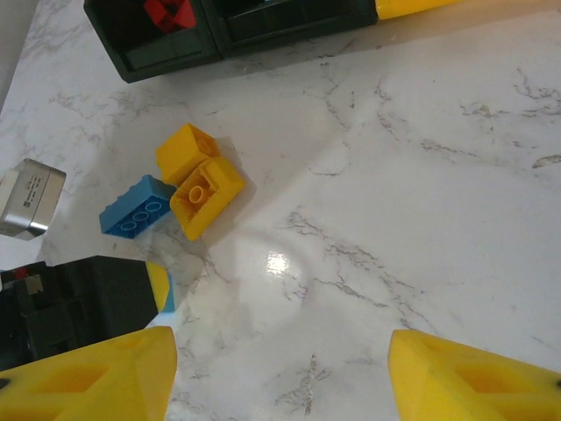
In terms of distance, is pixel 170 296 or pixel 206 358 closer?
pixel 206 358

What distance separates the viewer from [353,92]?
0.778 feet

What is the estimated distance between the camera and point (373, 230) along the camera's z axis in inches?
8.24

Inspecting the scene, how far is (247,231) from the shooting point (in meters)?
0.255

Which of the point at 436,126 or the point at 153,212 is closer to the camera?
the point at 436,126

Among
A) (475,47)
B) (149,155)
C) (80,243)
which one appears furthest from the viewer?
(80,243)

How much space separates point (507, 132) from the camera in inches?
7.30

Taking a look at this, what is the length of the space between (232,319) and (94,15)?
0.280 meters

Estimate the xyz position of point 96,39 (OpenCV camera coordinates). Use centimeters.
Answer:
(-23.3, -22.0, 43.3)

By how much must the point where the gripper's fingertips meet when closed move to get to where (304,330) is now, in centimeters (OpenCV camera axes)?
(1.5, 3.7, 12.3)

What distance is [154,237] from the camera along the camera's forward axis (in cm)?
30.2

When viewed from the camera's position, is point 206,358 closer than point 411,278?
No

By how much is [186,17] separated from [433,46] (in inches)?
7.94

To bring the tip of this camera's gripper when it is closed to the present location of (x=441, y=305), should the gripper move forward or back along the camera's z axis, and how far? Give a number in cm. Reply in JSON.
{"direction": "forward", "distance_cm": 8.9}

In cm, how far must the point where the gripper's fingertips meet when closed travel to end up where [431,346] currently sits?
3.7

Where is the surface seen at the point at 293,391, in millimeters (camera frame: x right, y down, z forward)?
(8, 110, 211)

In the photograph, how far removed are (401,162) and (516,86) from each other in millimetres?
72

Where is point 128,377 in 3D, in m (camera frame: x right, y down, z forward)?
(-0.030, 0.032, 0.067)

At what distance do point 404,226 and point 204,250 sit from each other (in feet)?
0.494

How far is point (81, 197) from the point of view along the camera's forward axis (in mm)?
372

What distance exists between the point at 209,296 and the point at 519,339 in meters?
0.192

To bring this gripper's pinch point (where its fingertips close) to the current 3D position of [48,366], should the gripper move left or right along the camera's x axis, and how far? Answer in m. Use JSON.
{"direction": "left", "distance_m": 0.047}

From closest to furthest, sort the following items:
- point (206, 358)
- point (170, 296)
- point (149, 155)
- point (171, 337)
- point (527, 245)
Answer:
1. point (171, 337)
2. point (527, 245)
3. point (206, 358)
4. point (170, 296)
5. point (149, 155)

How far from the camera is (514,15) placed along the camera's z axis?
19.7 centimetres

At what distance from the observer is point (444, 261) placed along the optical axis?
186mm

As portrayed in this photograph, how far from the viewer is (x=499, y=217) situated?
0.178 meters

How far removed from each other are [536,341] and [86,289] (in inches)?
9.27
